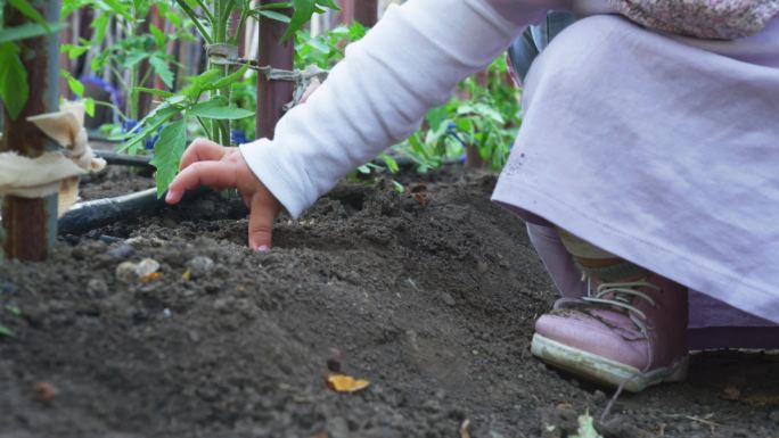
Find the real distance, not the image one, between the surface at (498, 1) and the shoe sole @ (604, 366). I need it in feet. Reply in plain English.
That's roughly 1.1 ft.
the depth at the green leaf @ (169, 154), in feet? Reply in plain English.
Depth: 4.0 ft.
Say how far the green leaf @ (169, 154) is from the pink shoe @ (618, 333). I need it in feet. Reply in plain English.
Roughly 1.5 ft.
